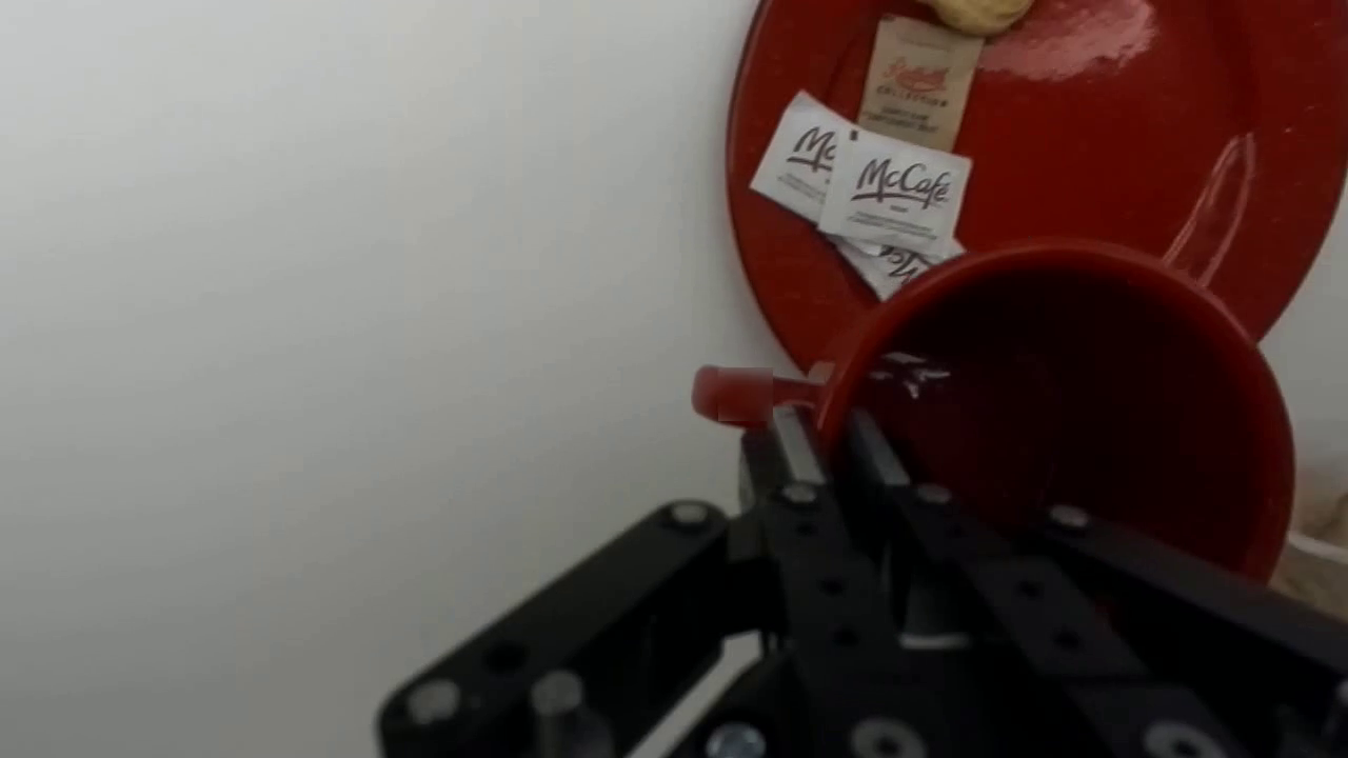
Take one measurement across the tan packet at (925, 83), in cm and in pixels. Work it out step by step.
True size ≈ 4.1 cm
Edge pixels: (869, 68), (967, 95)
Size in the image = √((967 - 869)² + (95 - 68)²) = 102 px
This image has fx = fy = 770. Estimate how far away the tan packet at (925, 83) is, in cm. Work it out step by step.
Depth = focal length × true size / size in the image = 770 × 4.1 / 102 = 31.0 cm
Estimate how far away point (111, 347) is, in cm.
30.7
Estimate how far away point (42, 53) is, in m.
0.28
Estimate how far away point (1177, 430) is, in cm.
17.4
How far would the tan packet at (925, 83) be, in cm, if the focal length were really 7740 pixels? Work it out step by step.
Depth = focal length × true size / size in the image = 7740 × 4.1 / 102 = 311.1 cm
